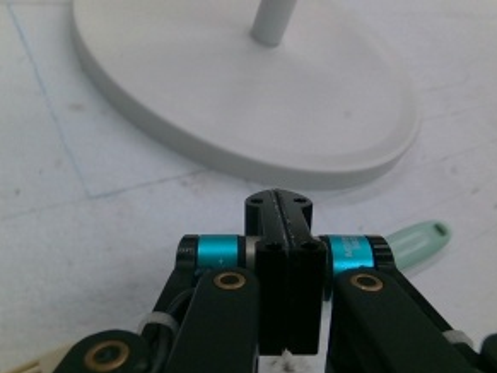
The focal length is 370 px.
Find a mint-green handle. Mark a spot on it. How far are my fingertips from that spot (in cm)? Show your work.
Where the fingertips would meet: at (271, 229), depth ≈ 11.4 cm
Mint-green handle: at (419, 240), depth ≈ 16.7 cm
Ahead = object depth - fingertip depth = 16.7 - 11.4 = 5.3 cm
Right of the fingertips ≈ 7.2 cm
Down from the fingertips ≈ 0.9 cm
Straight-line distance = √(ahead² + right² + down²) = √(5.3² + 7.2² + 0.9²) = 9.0 cm
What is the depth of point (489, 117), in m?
0.278
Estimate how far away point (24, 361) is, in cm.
9.9
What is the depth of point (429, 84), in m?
0.279
